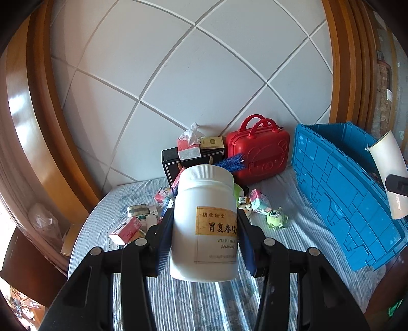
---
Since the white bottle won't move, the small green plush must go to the left in the image to meet it.
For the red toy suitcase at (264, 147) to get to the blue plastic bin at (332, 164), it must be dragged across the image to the right.
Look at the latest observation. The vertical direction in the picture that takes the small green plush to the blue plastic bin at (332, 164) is up.
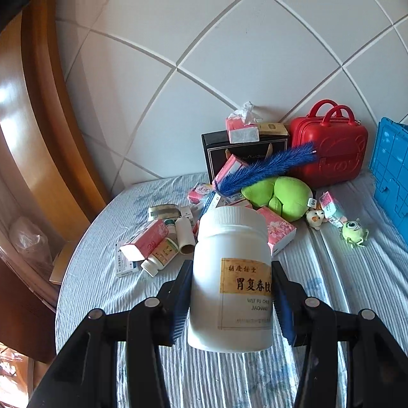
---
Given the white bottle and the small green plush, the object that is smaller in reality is the white bottle.
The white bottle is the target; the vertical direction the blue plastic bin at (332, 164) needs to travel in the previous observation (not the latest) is down.
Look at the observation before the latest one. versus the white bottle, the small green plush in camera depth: farther
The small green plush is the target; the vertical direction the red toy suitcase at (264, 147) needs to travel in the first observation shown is down.
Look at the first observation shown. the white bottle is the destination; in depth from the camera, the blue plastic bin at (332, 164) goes closer
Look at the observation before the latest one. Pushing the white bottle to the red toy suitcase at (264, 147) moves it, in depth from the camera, farther
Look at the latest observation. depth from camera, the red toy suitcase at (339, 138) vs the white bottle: farther
